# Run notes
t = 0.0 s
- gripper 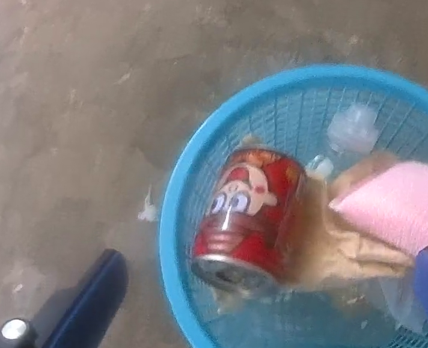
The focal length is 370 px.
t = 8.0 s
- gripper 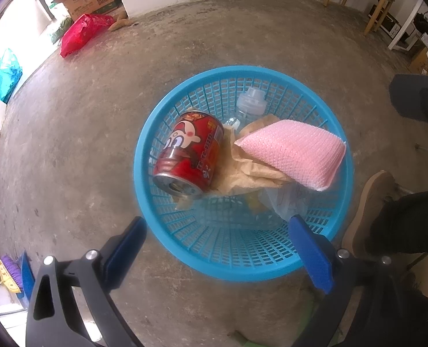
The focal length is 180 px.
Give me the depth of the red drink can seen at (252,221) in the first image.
Close to 21.6 centimeters.

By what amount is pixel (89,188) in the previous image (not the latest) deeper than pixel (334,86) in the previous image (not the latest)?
Pixel (89,188) in the previous image (not the latest) sits 20.9 centimeters further back.

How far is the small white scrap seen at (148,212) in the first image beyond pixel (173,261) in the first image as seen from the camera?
23.6 centimeters, approximately.

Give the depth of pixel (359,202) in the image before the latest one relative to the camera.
22.1 centimeters or so.

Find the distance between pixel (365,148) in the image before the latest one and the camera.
Close to 26.7 centimeters.

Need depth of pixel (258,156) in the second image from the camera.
It's 17.7 centimeters away.

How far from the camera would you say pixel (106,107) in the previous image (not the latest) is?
It's about 51.5 centimeters away.

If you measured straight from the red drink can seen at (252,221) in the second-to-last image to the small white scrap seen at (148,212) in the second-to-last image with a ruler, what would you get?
~26.0 centimeters

